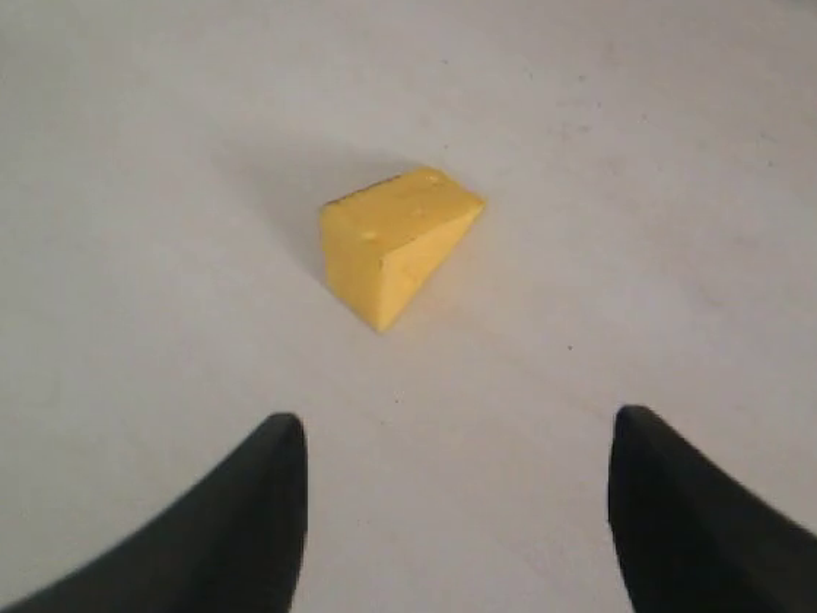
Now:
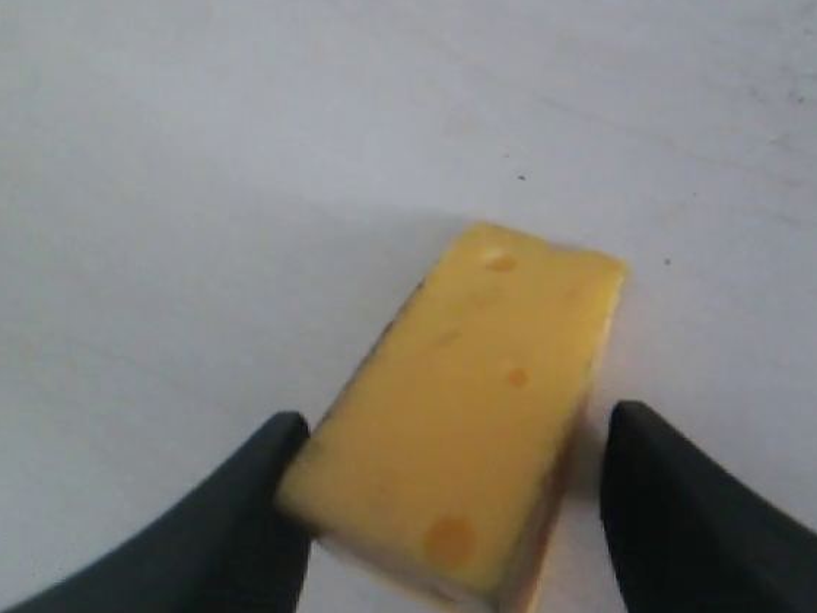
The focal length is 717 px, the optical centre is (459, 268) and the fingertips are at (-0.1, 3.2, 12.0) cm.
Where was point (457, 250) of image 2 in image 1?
[417, 172]
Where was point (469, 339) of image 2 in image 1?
[410, 199]
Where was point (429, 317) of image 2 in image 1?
[398, 187]
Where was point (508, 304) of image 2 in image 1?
[431, 195]
